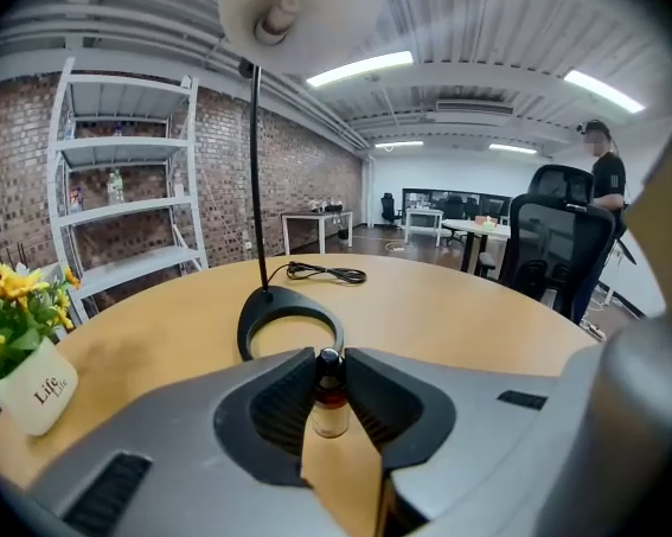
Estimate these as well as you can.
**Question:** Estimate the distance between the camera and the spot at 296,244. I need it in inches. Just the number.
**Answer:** 127

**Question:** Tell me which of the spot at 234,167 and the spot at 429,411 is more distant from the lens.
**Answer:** spot at 234,167

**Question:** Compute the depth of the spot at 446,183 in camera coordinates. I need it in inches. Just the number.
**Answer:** 168

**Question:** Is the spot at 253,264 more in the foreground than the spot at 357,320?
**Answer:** no

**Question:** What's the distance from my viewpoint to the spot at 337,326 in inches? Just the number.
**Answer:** 10

